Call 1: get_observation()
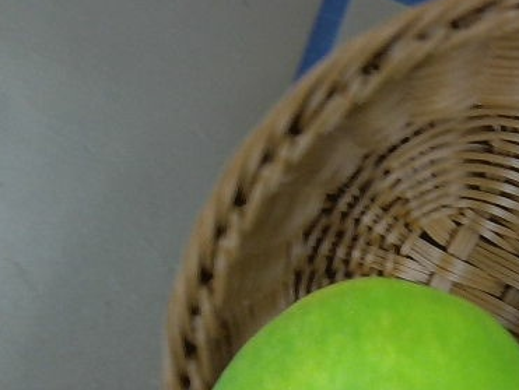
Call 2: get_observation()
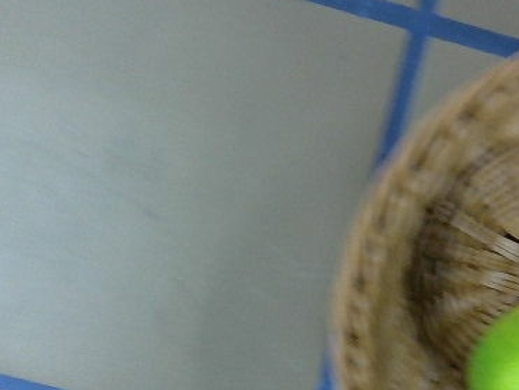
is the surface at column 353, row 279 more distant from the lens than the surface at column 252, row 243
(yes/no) no
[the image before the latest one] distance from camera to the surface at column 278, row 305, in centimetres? roughly 25.0 centimeters
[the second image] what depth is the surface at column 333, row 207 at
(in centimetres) roughly 32.2 centimeters
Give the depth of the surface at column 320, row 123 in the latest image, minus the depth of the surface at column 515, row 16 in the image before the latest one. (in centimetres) 13.5 centimeters
